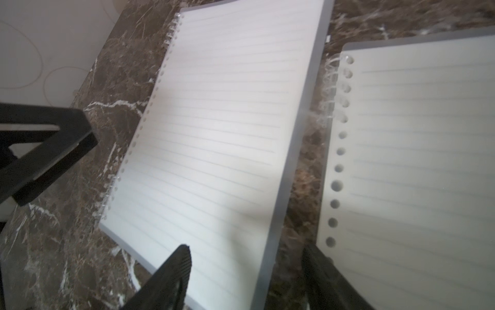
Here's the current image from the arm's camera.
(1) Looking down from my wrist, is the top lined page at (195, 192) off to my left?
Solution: yes
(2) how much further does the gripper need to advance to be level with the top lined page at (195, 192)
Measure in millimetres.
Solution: 55 millimetres.
